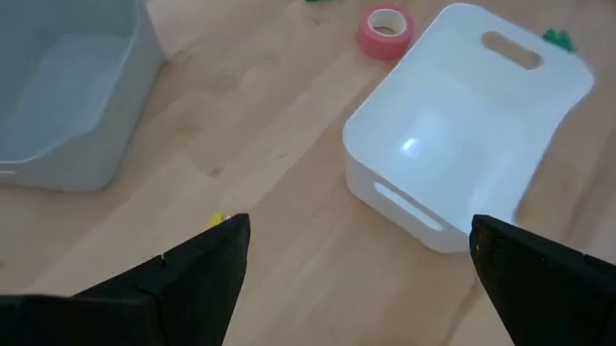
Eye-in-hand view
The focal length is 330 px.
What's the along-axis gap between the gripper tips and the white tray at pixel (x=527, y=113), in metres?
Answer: 0.232 m
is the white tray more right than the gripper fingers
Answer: yes
